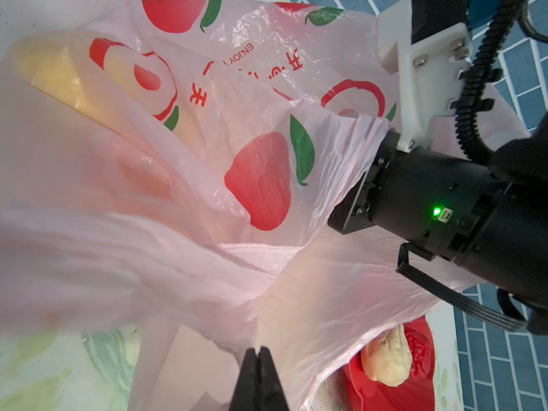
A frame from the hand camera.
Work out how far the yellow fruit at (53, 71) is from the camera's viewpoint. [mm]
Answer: I'd say 176 mm.
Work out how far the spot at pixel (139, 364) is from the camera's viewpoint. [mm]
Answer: I'd say 172 mm.
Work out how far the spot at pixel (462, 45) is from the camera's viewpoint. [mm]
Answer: I'd say 142 mm.
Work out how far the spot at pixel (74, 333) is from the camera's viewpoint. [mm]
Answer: I'd say 153 mm.
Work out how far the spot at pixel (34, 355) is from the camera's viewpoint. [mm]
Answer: I'd say 134 mm.
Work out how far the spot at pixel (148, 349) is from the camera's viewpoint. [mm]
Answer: I'd say 180 mm.
